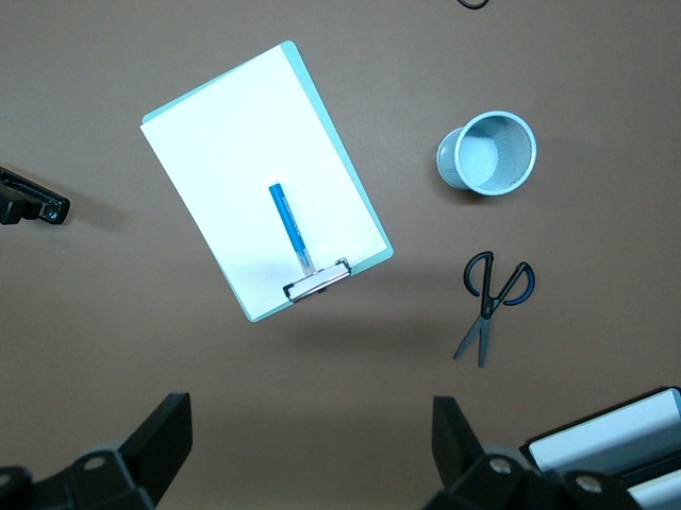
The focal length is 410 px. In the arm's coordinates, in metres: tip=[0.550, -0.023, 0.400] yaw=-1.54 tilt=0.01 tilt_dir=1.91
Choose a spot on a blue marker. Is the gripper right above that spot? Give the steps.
Blue marker: pixel (278, 193)
Spot straight below the gripper: (335, 266)
Offset right in the image ≈ -0.073 m
Offset up in the image ≈ 0.096 m
Image right, in the arm's axes = (cos(yaw), sin(yaw)) = (cos(-1.54), sin(-1.54)) = (0.031, -1.000)
Image up, in the arm's axes = (-sin(yaw), cos(yaw)) = (1.000, 0.031)
Move = offset right × image right + offset up × image up = -0.073 × (0.031, -1.000) + 0.096 × (1.000, 0.031) = (0.094, 0.076) m
New position = tip + move = (0.550, -0.023) + (0.094, 0.076) = (0.644, 0.053) m
Length of the move = √(0.094² + 0.076²) = 0.121 m
Lined up (within 0.02 m)? 0.121 ≥ 0.02, so no
